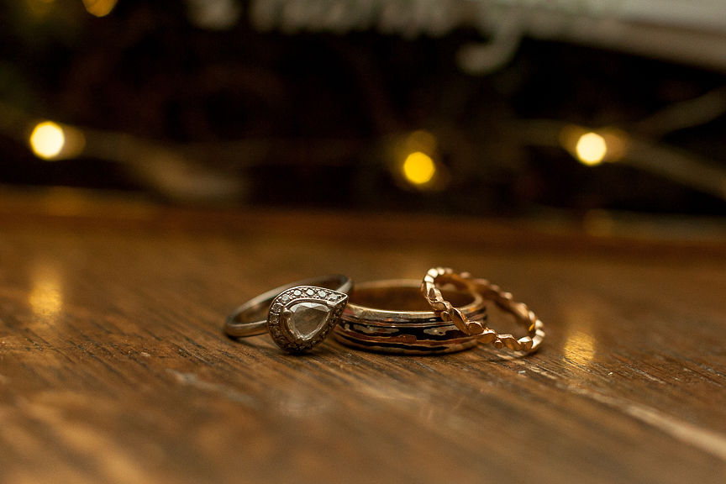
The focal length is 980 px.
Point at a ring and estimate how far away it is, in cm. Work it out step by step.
Location: (403, 320)
Edges: (341, 317), (484, 318)
Apparent size = sqrt((484 - 341)^2 + (318 - 317)^2) = 143 px
Real size: about 2.1 cm
Distance = focal length * real size / apparent size = 980 * 2.1 / 143 = 14.4 cm
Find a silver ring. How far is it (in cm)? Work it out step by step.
Location: (293, 313)
Edges: (224, 331), (347, 297)
Apparent size = sqrt((347 - 224)^2 + (331 - 297)^2) = 128 px
Real size: about 1.9 cm
Distance = focal length * real size / apparent size = 980 * 1.9 / 128 = 14.5 cm
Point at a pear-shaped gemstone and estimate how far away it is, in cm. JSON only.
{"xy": [307, 318], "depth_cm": 14.1}
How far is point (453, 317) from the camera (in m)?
0.142
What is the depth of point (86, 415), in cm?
11.6
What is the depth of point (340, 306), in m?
0.143
